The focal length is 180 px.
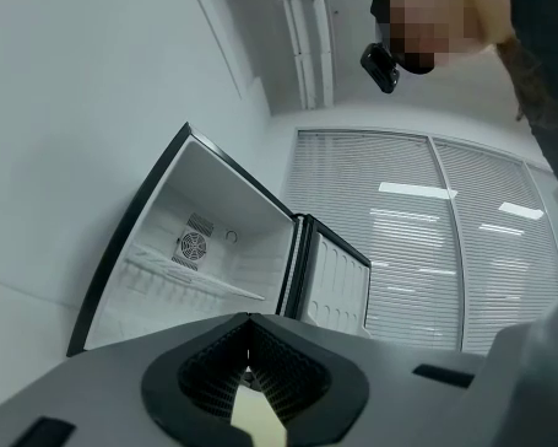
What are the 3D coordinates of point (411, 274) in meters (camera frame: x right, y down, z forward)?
(0.727, 0.271, 0.916)

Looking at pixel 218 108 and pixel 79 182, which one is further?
pixel 218 108

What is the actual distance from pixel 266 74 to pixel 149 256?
6.417ft

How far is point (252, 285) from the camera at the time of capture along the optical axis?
53.1cm

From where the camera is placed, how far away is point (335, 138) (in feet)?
4.65

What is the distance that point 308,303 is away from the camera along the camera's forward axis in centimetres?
45.5

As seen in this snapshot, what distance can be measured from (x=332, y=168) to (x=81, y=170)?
136.4cm

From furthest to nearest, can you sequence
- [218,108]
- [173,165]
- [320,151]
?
[320,151], [218,108], [173,165]

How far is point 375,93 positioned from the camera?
156.1cm

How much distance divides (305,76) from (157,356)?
6.167 feet

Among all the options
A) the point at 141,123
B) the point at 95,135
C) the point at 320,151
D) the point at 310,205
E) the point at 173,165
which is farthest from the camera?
the point at 320,151

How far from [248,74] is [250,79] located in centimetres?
4.9

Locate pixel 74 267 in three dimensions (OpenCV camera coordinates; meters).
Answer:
(-0.544, 0.123, 0.310)

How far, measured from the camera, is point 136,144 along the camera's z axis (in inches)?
18.93

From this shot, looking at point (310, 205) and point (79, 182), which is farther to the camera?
point (310, 205)

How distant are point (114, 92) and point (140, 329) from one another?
2.337ft

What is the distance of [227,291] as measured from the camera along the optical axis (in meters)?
0.57

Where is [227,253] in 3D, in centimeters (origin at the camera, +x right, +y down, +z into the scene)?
(-17.3, 10.3, 60.5)

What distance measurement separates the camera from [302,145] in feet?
4.75

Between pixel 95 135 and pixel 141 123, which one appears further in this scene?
pixel 141 123

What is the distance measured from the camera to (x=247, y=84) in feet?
3.87

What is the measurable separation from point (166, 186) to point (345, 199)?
1042 millimetres

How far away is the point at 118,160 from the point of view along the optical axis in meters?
0.43
